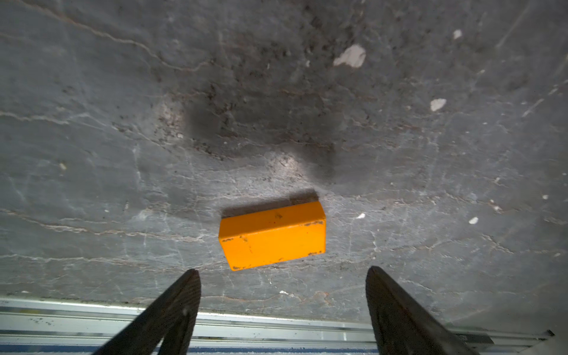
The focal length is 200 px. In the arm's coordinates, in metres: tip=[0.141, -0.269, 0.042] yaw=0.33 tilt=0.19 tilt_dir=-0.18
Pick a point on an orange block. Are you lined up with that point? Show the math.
Orange block: at (281, 234)
Spot straight below the gripper: (275, 244)
Gap right in the picture: about 0.004 m
Gap up in the picture: about 0.007 m
Picture right, in the arm's axes = (cos(yaw), sin(yaw)) = (cos(0.33), sin(0.33)) = (0.946, 0.324)
Picture up, in the arm's axes = (-sin(yaw), cos(yaw)) = (-0.324, 0.946)
Move = gap right * picture right + gap up * picture up = 0.004 * (0.946, 0.324) + 0.007 * (-0.324, 0.946) = (0.002, 0.008) m
Goal = tip + move = (0.141, -0.269) + (0.002, 0.008) = (0.143, -0.261) m
Length of the move = sqrt(0.002^2 + 0.008^2) = 0.008 m
Lined up (within 0.02 m)? 0.008 < 0.02, so yes
